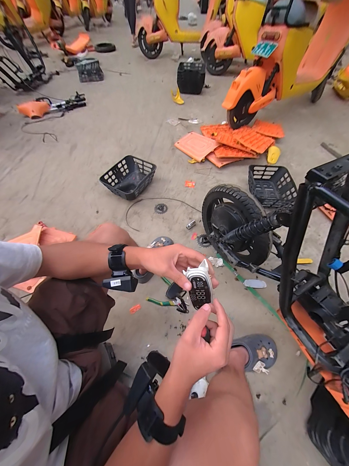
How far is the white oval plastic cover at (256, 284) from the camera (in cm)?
79.6
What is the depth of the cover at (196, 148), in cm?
134.6
